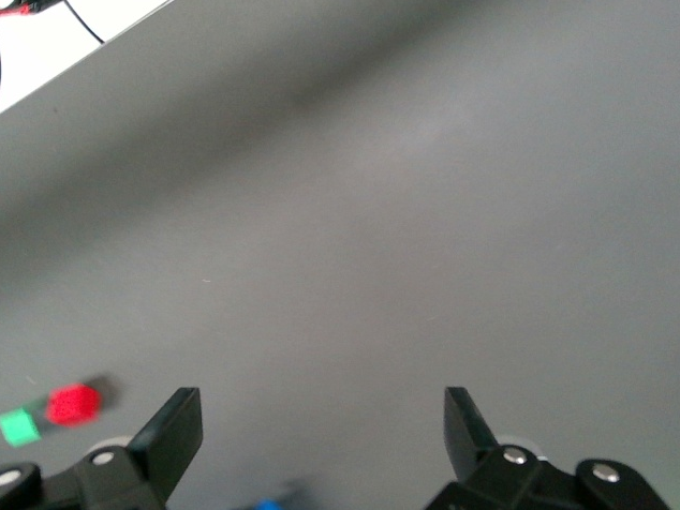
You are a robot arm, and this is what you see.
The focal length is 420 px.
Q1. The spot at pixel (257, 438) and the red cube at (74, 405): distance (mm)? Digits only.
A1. 230

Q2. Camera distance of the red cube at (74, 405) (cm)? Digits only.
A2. 50.7

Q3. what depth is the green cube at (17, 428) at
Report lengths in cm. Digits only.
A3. 53.7

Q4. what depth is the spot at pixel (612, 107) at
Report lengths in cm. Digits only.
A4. 52.8

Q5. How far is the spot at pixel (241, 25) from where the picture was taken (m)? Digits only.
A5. 0.515

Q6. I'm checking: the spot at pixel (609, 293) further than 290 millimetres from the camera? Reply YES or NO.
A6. YES

